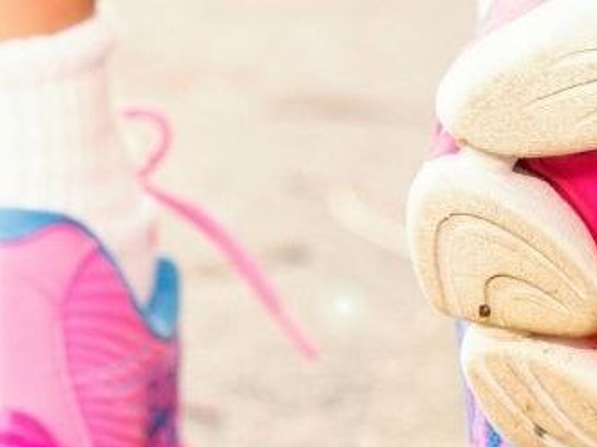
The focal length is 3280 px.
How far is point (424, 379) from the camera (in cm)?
112.1
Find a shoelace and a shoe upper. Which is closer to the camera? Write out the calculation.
Shoelace: at (214, 230), depth ≈ 94.4 cm
Shoe upper: at (33, 371), depth ≈ 83.8 cm
Compare the depths: 83.8 < 94.4
Closer: shoe upper
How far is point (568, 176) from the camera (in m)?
0.702
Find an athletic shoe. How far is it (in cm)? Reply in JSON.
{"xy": [33, 437], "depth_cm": 82.9}
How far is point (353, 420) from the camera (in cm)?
106.4
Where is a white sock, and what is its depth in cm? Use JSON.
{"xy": [2, 138], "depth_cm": 86.0}
